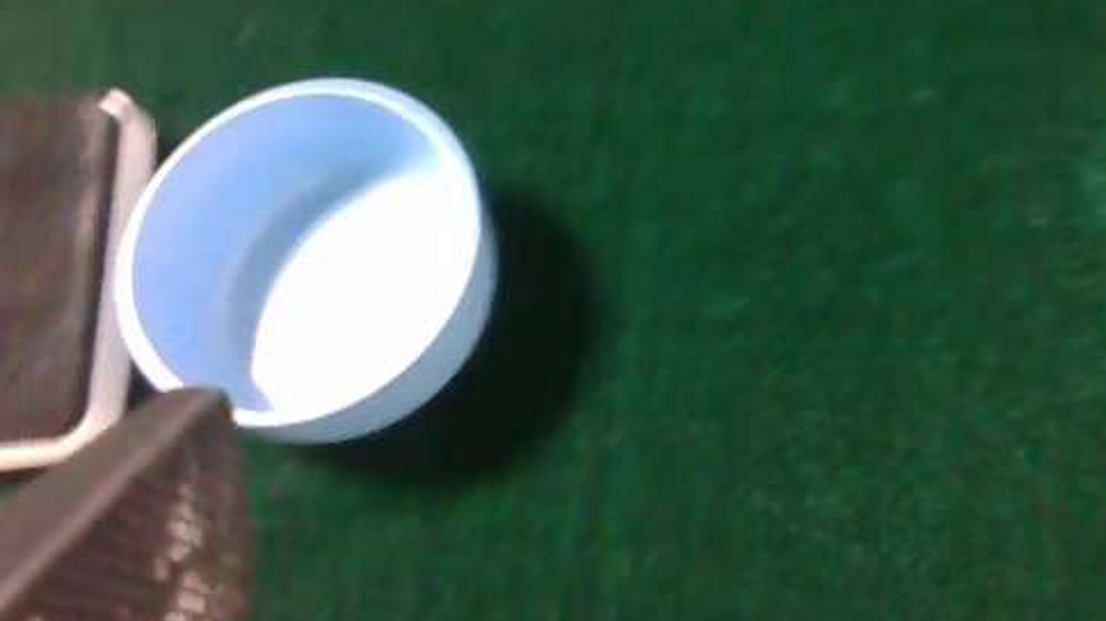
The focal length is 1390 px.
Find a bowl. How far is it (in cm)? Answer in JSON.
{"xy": [307, 254], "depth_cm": 50.1}
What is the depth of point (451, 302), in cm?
43.7
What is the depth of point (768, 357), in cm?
47.6
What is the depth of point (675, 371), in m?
0.476
